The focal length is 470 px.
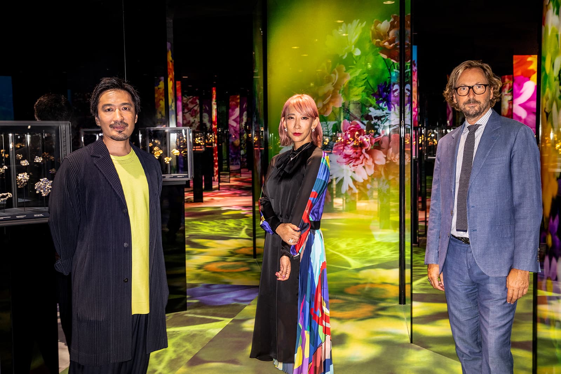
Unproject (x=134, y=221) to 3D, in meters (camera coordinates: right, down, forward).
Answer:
(-0.60, 0.14, 1.96)

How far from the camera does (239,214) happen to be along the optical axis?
31.2 ft

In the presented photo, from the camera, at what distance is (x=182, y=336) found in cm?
348

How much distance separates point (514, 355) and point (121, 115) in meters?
2.75

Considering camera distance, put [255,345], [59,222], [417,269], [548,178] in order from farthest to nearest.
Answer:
[417,269], [255,345], [548,178], [59,222]

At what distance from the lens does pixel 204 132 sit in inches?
477

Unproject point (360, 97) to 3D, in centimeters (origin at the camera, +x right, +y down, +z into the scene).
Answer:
(71, -80, 425)

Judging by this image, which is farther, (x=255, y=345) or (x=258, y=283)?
(x=258, y=283)

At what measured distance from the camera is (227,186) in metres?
14.9

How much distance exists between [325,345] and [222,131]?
1235 centimetres

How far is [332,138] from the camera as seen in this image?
4336 mm

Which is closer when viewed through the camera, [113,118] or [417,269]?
[113,118]

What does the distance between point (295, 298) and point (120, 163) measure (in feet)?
3.65

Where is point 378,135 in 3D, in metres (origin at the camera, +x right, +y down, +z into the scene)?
(0.87, -0.46, 4.20)

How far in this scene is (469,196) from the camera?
79.4 inches

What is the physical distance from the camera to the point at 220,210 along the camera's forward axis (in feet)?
33.1

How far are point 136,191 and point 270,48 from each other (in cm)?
331

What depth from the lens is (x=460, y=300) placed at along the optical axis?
2082 millimetres

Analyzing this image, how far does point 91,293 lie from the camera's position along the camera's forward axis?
1861 mm

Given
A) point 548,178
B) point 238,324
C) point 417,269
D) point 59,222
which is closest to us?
point 59,222

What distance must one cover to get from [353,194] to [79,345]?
9.51ft

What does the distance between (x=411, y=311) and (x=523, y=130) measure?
1715 millimetres

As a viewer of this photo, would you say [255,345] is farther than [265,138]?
No
